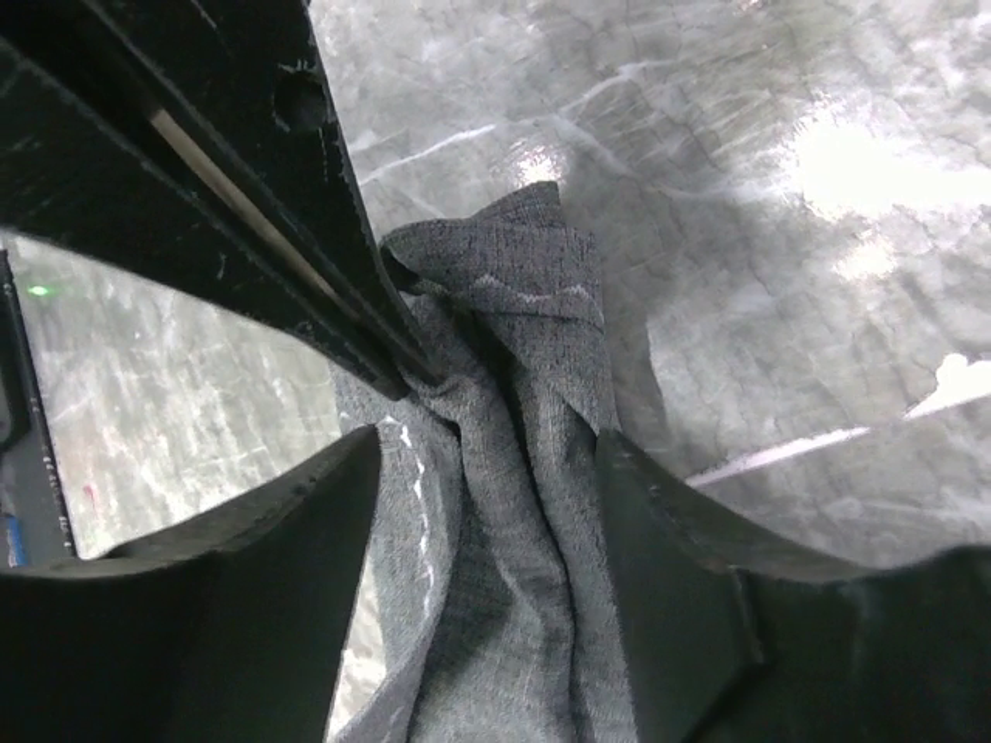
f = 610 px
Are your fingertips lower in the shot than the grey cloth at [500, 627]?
No.

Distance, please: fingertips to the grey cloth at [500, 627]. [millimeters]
56 millimeters.

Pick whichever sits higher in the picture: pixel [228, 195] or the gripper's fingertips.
Pixel [228, 195].

